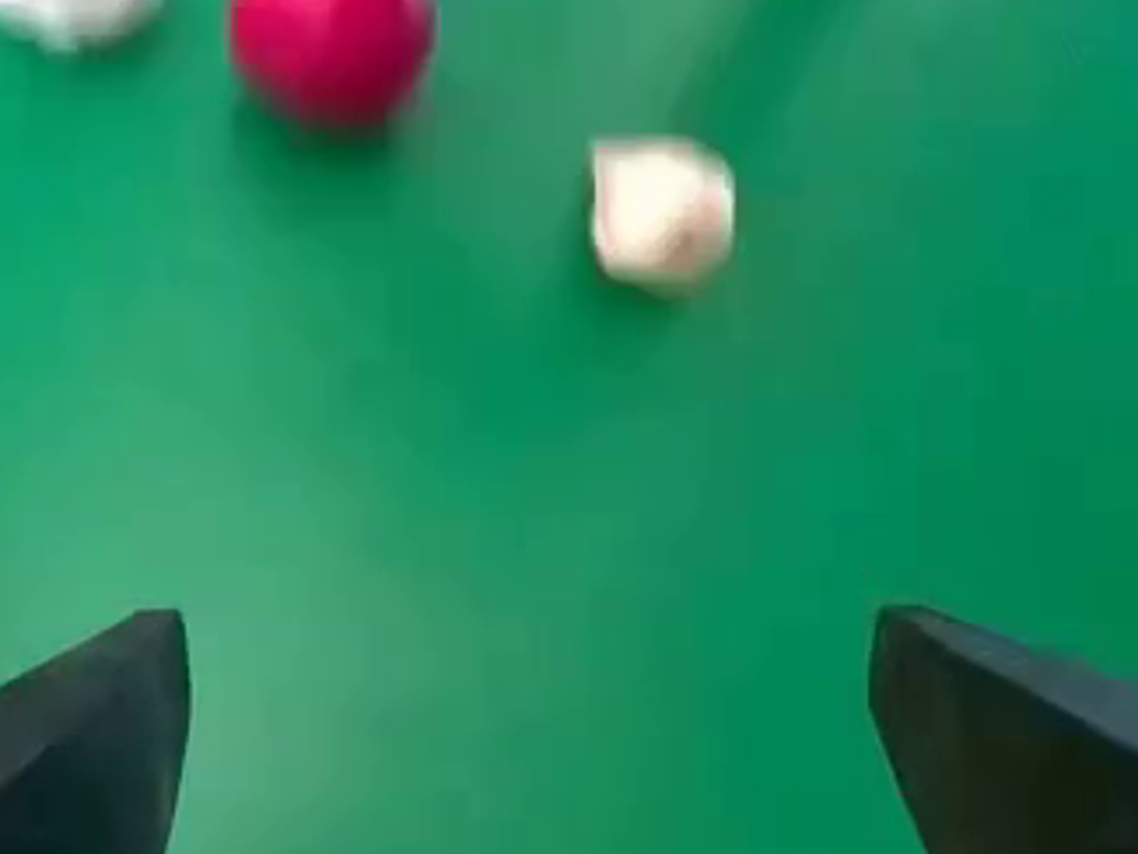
### What's the actual width across the white garlic-like bulb @ (660, 176)?
46 millimeters.

